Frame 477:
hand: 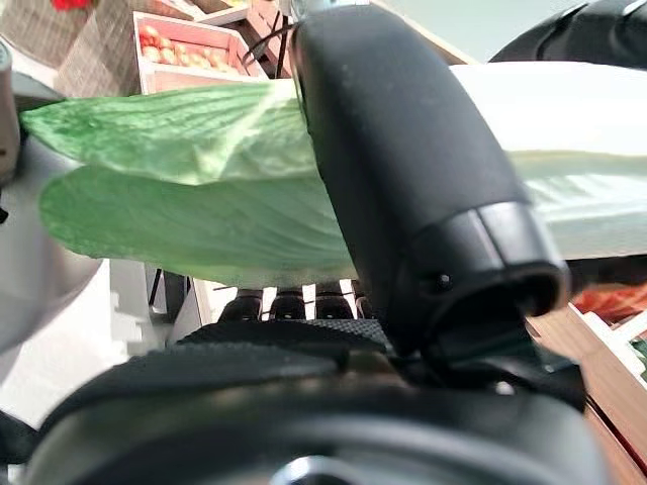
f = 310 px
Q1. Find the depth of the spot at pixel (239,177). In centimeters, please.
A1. 10.0

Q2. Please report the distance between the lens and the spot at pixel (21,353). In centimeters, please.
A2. 63.7

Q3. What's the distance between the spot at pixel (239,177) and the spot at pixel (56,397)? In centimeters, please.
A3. 81.8

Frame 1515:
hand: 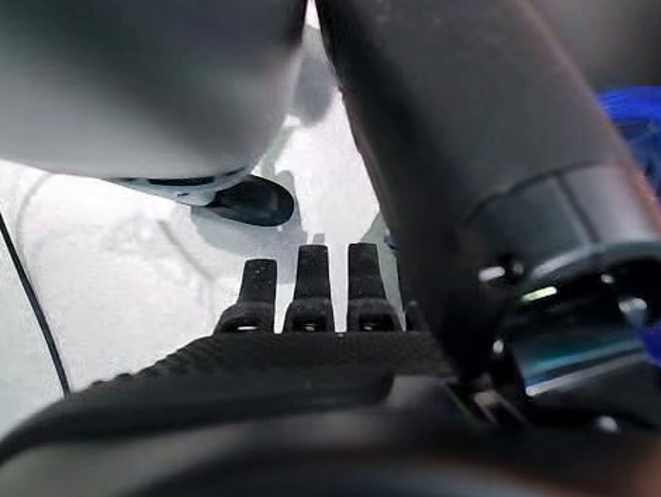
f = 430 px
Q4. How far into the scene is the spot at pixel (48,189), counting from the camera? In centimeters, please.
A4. 59.4

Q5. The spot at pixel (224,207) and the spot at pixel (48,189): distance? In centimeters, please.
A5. 23.9

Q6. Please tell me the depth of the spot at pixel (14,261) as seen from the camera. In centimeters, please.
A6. 59.7

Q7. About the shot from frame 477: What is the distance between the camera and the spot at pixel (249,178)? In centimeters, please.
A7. 10.0

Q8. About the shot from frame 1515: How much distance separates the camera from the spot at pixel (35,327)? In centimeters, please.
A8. 61.4

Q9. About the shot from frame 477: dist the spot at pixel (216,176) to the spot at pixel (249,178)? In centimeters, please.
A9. 1.0

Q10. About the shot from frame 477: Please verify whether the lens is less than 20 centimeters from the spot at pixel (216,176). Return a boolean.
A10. True

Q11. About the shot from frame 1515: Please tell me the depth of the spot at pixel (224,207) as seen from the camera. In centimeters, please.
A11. 58.1

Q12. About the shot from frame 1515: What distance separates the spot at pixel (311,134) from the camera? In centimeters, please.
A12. 63.0

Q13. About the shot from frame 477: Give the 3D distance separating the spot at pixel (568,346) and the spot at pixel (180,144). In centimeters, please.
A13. 50.1

